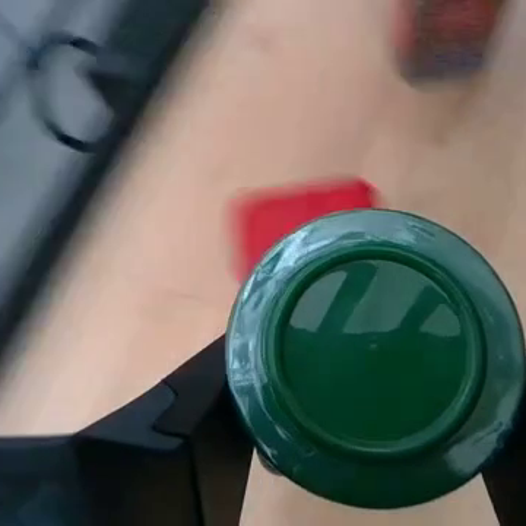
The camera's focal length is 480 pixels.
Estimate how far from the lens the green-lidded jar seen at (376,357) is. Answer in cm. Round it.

about 7 centimeters

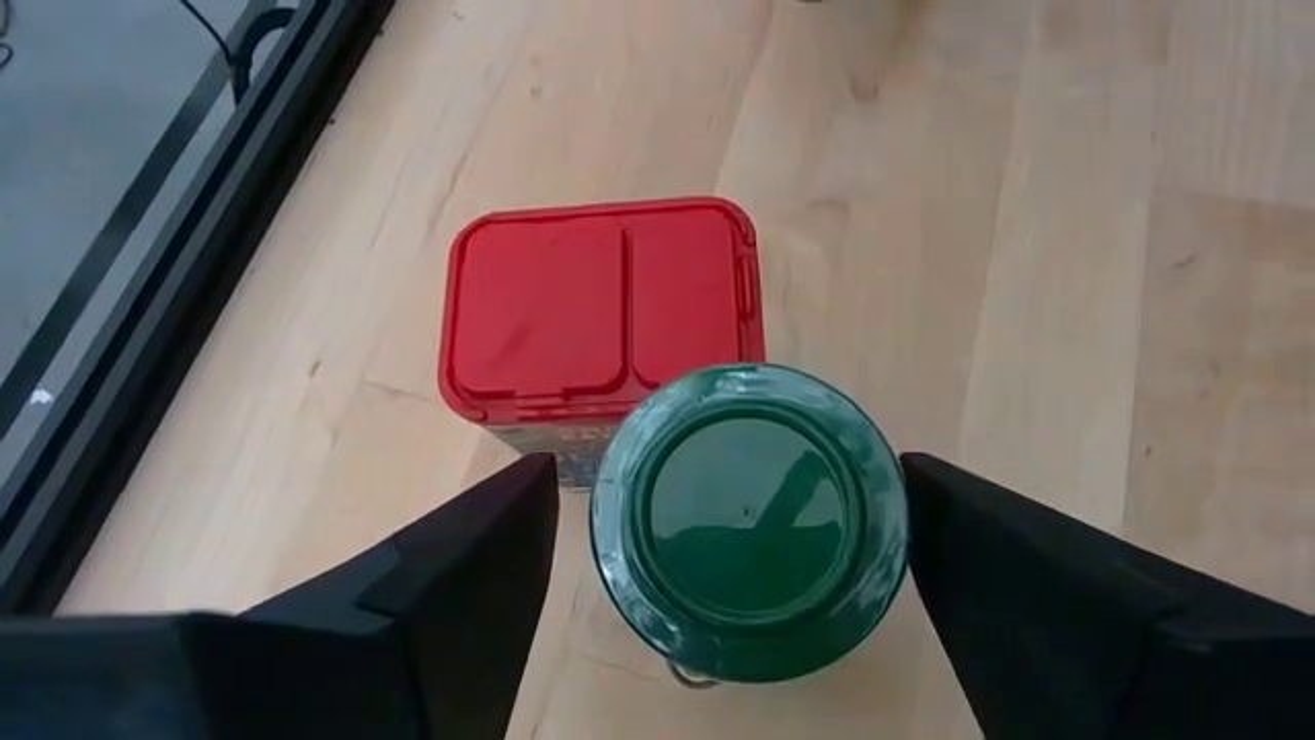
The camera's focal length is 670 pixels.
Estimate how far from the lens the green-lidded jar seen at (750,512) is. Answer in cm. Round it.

about 9 centimeters

